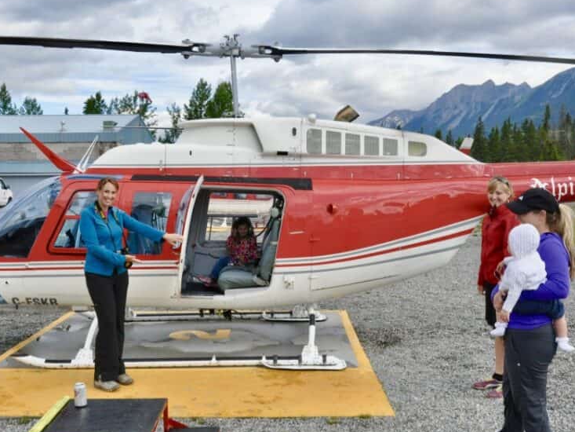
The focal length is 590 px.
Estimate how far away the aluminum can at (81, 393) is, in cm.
359.6
